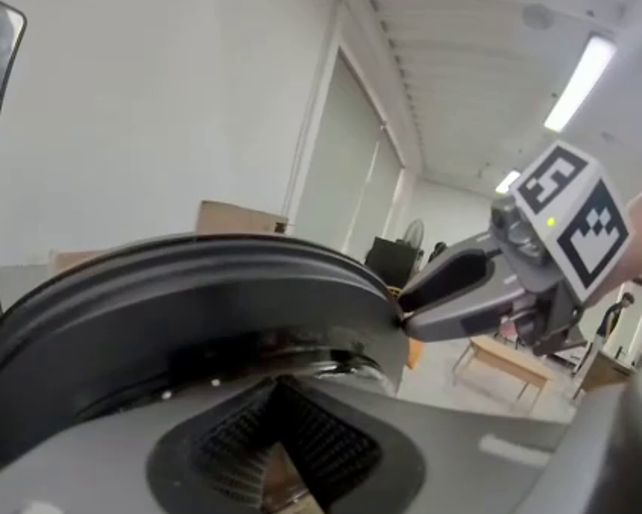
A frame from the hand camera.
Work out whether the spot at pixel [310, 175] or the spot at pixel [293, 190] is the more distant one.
the spot at pixel [310, 175]
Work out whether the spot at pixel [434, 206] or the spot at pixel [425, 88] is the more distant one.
the spot at pixel [434, 206]
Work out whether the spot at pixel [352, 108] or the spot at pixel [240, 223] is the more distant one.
the spot at pixel [352, 108]
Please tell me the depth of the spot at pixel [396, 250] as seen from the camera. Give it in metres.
2.00 m
